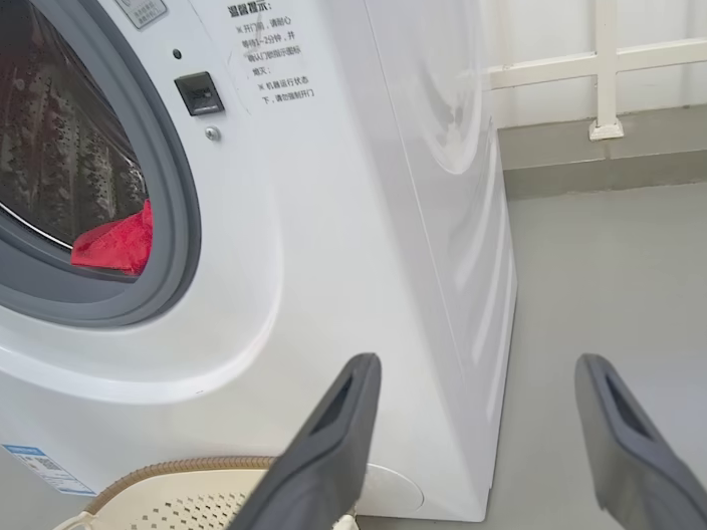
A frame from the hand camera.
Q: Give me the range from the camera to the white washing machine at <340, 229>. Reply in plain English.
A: From where the picture was taken, the white washing machine at <340, 229> is about 303 mm away.
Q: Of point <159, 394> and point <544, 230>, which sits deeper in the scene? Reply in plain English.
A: Checking point <159, 394> against point <544, 230>, the farther from the camera turns out to be point <544, 230>.
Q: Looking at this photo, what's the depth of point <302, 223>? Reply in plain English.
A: From where the picture was taken, point <302, 223> is about 310 mm away.
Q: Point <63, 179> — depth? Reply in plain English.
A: From the viewpoint of this photo, point <63, 179> is 708 mm away.
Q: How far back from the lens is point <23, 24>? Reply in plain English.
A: The range from the camera to point <23, 24> is 691 mm.
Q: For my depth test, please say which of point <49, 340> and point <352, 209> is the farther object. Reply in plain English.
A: As for point <49, 340> and point <352, 209>, the farther away is point <49, 340>.
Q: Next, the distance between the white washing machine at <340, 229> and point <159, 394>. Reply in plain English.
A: In the real scene, the white washing machine at <340, 229> and point <159, 394> are separated by 281 mm, point to point.
